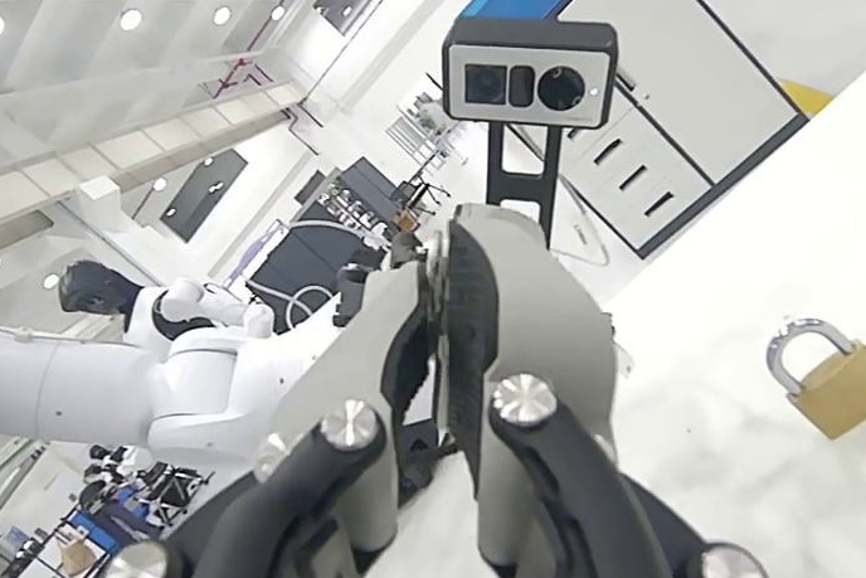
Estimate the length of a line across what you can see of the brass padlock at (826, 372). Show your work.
Physical size ≈ 4.2 cm
Edge pixels: (794, 405), (857, 342)
Apparent size = √((857 − 794)² + (405 − 342)²) = 89 px
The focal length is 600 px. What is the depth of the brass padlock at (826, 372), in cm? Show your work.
Distance = focal length × physical size / apparent size = 600 × 4.2 / 89 = 28.3 cm
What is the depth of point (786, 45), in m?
2.679
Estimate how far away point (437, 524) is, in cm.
202.2
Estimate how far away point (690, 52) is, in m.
1.839
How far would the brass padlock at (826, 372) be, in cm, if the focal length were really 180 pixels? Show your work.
Distance = focal length × physical size / apparent size = 180 × 4.2 / 89 = 8.5 cm
